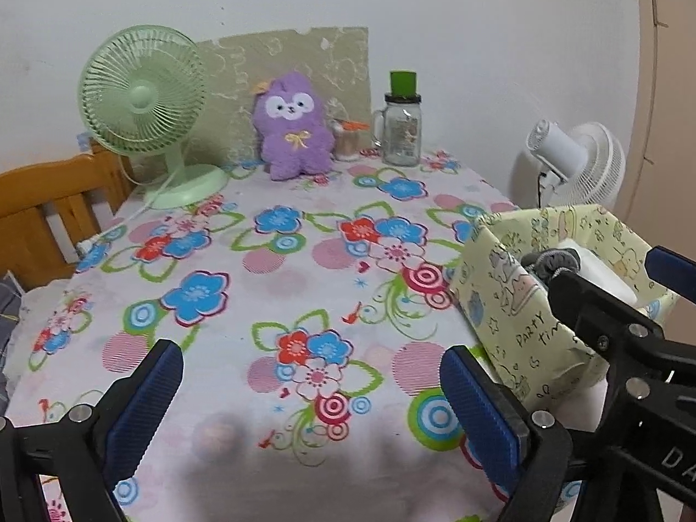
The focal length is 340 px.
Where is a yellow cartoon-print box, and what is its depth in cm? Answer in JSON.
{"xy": [539, 358], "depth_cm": 18.1}
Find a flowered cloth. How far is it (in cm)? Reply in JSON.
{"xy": [310, 442], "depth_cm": 21.9}
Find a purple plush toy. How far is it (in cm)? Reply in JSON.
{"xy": [288, 112], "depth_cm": 58.8}
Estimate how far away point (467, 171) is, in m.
0.604
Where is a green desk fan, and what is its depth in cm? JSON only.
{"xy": [142, 82], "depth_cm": 40.5}
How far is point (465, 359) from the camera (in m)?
0.099
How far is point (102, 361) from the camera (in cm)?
28.6
